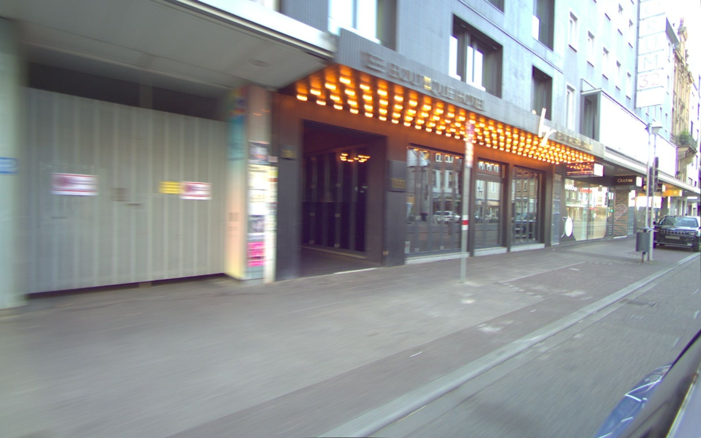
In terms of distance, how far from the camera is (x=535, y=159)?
13.7 m

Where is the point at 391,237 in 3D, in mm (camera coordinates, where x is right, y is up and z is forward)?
(1105, -520, 8726)

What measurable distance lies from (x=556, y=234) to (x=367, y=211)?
10.5m

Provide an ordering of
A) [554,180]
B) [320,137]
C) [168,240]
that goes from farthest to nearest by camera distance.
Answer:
[554,180] → [320,137] → [168,240]

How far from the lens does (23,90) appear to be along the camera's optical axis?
16.3 ft

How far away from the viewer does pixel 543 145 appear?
11.5m

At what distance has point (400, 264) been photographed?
9.01m

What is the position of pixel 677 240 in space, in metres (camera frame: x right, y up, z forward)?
(14.59, -1.10, 15.94)

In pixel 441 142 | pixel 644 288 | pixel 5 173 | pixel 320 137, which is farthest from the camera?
pixel 320 137

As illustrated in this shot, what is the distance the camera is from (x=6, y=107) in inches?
170

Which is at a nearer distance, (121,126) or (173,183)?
(121,126)

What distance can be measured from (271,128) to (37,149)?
339cm

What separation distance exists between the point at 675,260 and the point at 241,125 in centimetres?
1392

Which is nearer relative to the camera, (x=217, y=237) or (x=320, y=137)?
(x=217, y=237)

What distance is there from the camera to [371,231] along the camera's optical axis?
9.06 m

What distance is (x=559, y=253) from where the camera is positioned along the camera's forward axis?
40.7ft

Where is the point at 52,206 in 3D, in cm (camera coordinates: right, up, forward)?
(-424, 11, 524)

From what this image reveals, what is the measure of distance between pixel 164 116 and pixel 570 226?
1668 centimetres

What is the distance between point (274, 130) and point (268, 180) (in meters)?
0.87

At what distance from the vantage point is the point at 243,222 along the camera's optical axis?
6.43m

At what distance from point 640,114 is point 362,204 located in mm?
20228

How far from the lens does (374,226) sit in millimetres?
8977

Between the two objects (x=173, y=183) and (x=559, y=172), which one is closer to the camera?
(x=173, y=183)
